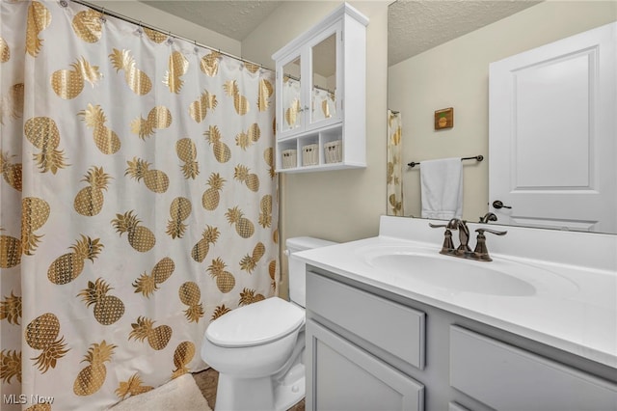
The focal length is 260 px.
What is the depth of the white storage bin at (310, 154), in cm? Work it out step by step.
Edges: (310, 144), (310, 165)
Physical span ≈ 11.8 cm
Span in pixels = 165 − 144 = 21 px
Depth = focal length × physical span / span in pixels = 260 × 11.8 / 21 = 146.1 cm
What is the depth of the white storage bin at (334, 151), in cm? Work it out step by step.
Edges: (332, 141), (332, 163)
Physical span ≈ 11.1 cm
Span in pixels = 163 − 141 = 22 px
Depth = focal length × physical span / span in pixels = 260 × 11.1 / 22 = 131.2 cm
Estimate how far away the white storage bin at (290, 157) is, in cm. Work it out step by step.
Edges: (289, 149), (289, 168)
Physical span ≈ 11.8 cm
Span in pixels = 168 − 149 = 19 px
Depth = focal length × physical span / span in pixels = 260 × 11.8 / 19 = 161.5 cm
